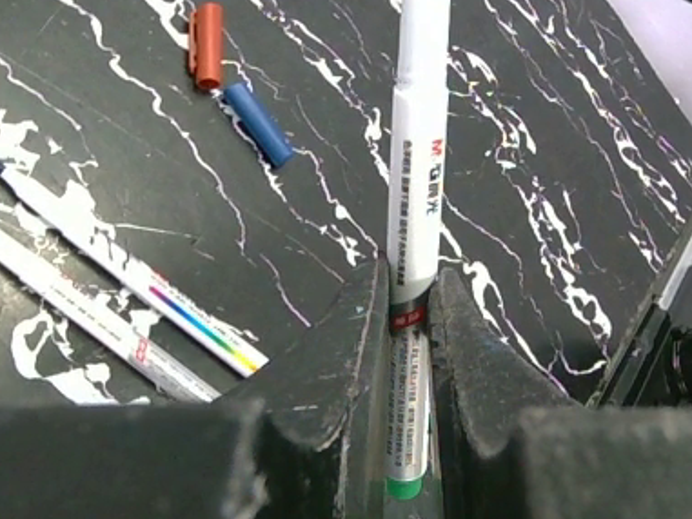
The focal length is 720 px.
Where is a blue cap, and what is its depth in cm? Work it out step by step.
Location: (258, 122)
Edge pixels: (231, 86), (286, 161)
Span in pixels = sqrt((286 - 231)**2 + (161 - 86)**2) = 93 px
Actual span ~ 4.2 cm
Distance from the camera = focal length * actual span / span in pixels = 720 * 4.2 / 93 = 32.5 cm
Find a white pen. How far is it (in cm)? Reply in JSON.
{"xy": [24, 264], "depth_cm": 24.6}
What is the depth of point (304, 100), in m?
0.359
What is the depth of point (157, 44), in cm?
31.7
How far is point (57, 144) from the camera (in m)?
0.272
